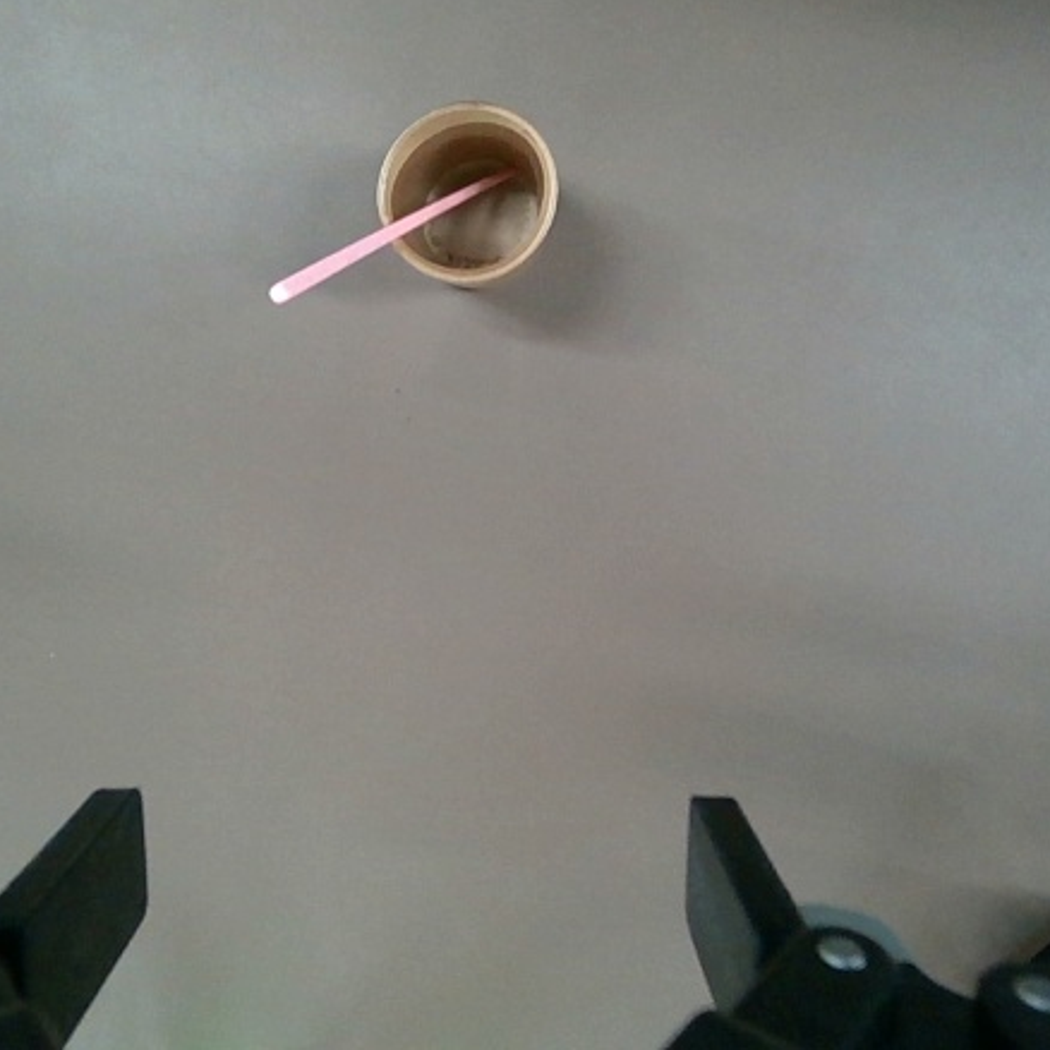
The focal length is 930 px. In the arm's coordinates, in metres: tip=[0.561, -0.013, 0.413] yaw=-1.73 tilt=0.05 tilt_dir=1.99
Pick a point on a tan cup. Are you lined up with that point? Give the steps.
Tan cup: pixel (461, 145)
Spot straight below the gripper: (491, 478)
Gap right in the picture ≈ -0.010 m
Gap up in the picture ≈ 0.178 m
Picture right, in the arm's axes = (cos(yaw), sin(yaw)) = (cos(-1.73), sin(-1.73)) = (-0.159, -0.987)
Picture up, in the arm's axes = (-sin(yaw), cos(yaw)) = (0.987, -0.159)
Move = gap right × picture right + gap up × picture up = -0.010 × (-0.159, -0.987) + 0.178 × (0.987, -0.159) = (0.177, -0.018) m
Target = tip + move = (0.561, -0.013) + (0.177, -0.018) = (0.738, -0.031) m
Distance to move = √(0.177² + (-0.018)²) = 0.178 m
Lined up (within 0.02 m)? 0.178 ≥ 0.02, so no
